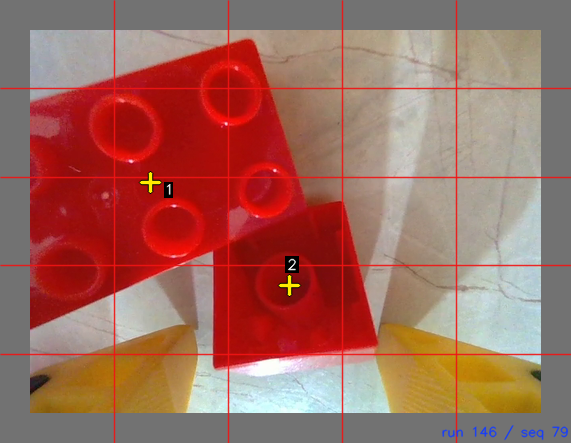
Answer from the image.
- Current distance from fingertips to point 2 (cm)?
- Roughly 3.5 centimeters
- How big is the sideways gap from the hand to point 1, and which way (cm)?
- 2.2 centimeters to the left
